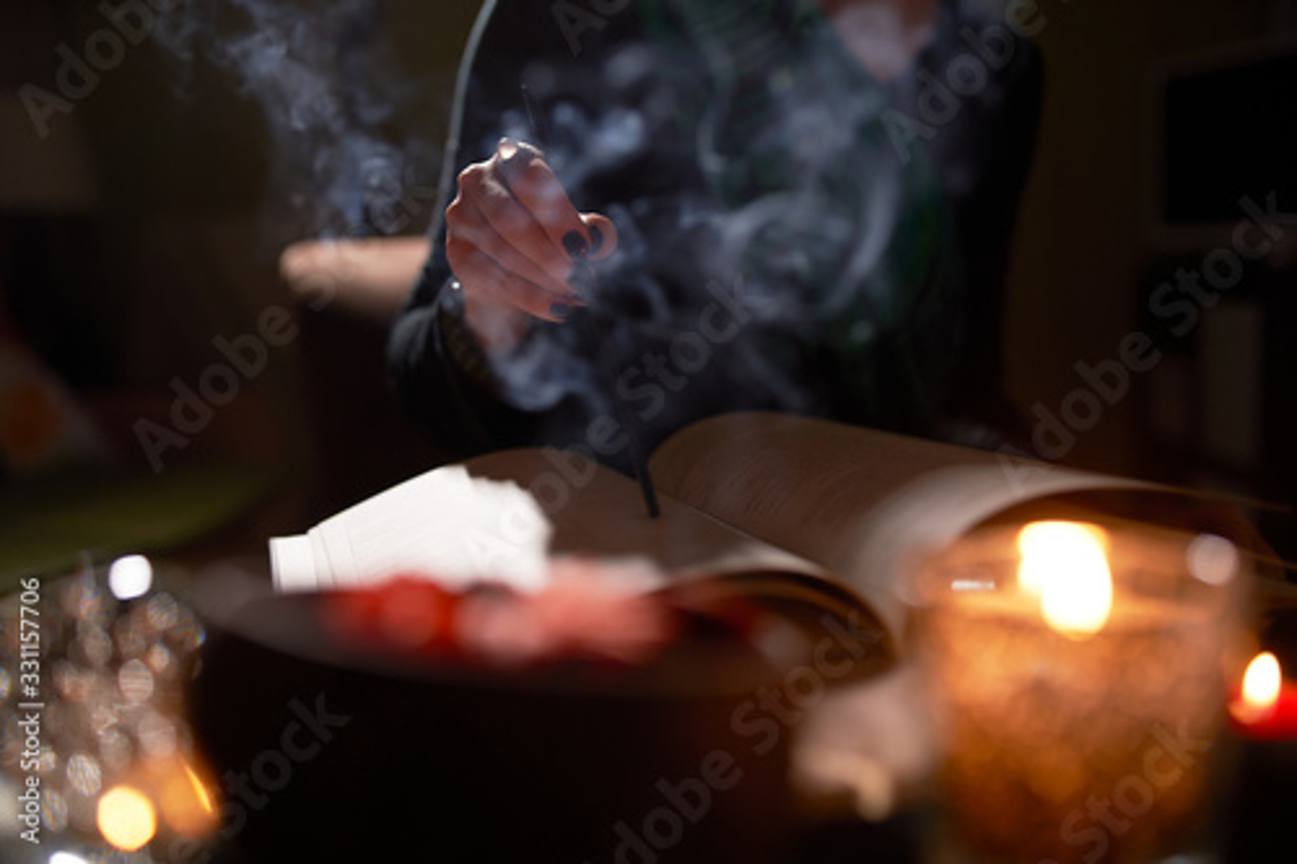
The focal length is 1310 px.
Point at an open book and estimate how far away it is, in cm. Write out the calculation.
Location: (706, 515)
Edges: (271, 546), (1197, 507)
Span in the image = √((1197 − 271)² + (546 − 507)²) = 927 px
Real span ≈ 42.0 cm
Distance = focal length × real span ÷ span in the image = 1310 × 42.0 ÷ 927 = 59.4 cm
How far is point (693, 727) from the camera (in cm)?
41.7
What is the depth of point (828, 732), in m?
0.484
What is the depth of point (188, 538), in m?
0.933
